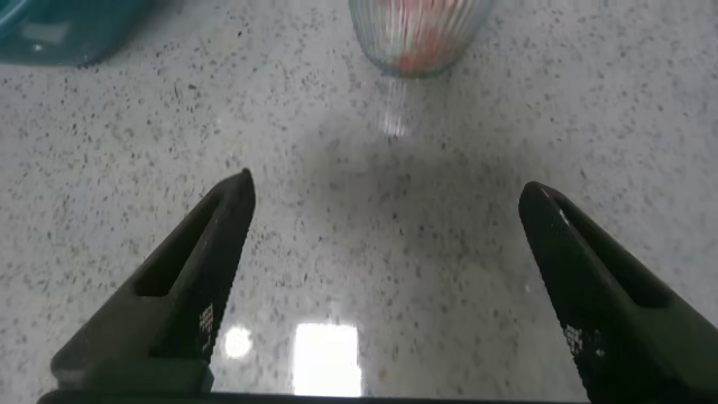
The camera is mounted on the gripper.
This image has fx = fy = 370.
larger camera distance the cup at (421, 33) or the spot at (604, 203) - The spot at (604, 203)
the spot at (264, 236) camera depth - 21.8 centimeters
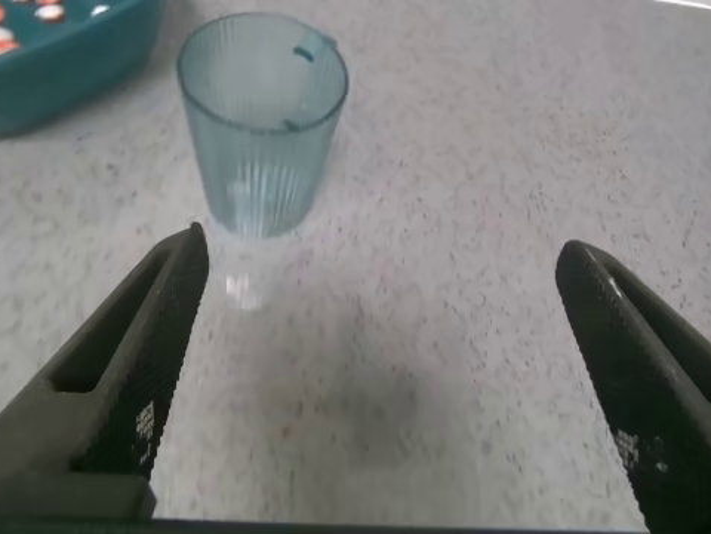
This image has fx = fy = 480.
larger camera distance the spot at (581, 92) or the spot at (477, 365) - The spot at (581, 92)
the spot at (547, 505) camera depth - 27.4 centimeters
